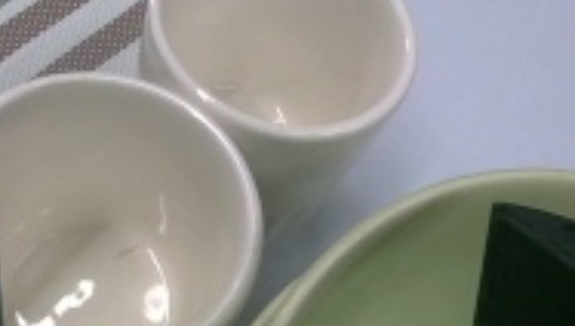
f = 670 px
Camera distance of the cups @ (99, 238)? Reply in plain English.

About 0.177 m from the camera.

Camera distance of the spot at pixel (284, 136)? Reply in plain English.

About 0.141 m from the camera.

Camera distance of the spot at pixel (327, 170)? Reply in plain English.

About 0.161 m from the camera.

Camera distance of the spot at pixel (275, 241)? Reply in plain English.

About 0.202 m from the camera.

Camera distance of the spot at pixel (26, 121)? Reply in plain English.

About 0.130 m from the camera.

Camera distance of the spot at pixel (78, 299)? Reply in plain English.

About 0.171 m from the camera.

